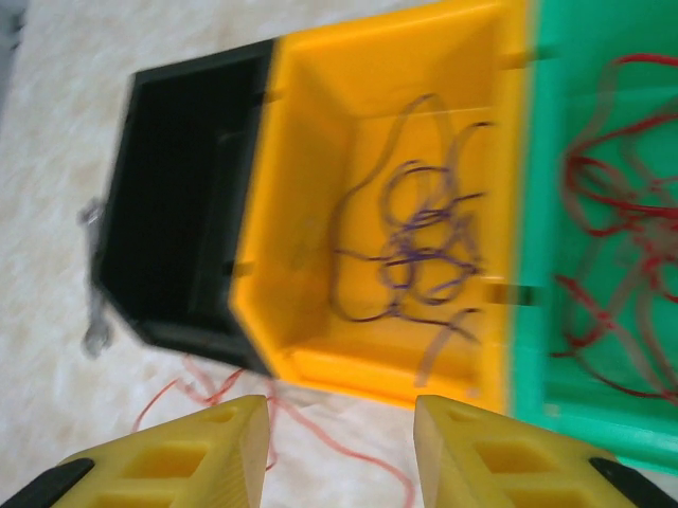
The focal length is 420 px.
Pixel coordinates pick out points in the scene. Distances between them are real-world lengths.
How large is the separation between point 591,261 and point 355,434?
0.508 feet

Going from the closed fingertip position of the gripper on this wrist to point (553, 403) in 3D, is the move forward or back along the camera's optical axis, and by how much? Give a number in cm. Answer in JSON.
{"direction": "forward", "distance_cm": 6.2}

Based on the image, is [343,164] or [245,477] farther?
[343,164]

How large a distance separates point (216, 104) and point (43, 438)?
0.339m

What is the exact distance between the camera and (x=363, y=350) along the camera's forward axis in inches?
8.70

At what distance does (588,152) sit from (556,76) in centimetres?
7.4

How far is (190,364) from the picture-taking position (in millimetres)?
308

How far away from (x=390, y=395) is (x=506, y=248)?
9.3 centimetres

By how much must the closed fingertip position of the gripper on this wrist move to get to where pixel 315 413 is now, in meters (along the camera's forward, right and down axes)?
(0.161, -0.015, 0.059)

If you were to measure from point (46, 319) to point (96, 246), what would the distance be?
214mm

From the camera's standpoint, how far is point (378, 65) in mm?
211

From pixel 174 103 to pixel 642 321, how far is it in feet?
0.985

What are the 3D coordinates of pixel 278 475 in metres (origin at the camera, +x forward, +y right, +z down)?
(0.258, -0.038, 0.136)

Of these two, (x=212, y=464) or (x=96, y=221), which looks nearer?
(x=212, y=464)

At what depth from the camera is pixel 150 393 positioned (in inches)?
12.66

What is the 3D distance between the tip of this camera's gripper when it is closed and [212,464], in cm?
3.7

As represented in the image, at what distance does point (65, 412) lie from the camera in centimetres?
36.6

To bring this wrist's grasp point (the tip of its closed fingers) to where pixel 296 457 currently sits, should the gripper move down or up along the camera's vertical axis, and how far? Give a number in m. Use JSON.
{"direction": "down", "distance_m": 0.087}

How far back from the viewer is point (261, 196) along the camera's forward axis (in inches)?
7.89

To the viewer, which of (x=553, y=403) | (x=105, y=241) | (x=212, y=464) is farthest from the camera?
(x=105, y=241)

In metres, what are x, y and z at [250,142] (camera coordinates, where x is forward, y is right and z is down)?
(0.211, -0.045, -0.059)

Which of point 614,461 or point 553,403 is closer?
point 614,461

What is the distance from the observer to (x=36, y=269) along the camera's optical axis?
43.2 centimetres

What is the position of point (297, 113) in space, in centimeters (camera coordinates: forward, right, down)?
(21.5, -2.2, -7.5)

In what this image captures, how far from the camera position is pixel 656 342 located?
0.178 meters

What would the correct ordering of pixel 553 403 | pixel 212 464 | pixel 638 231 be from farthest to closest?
pixel 638 231
pixel 553 403
pixel 212 464

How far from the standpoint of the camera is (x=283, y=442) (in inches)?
10.25
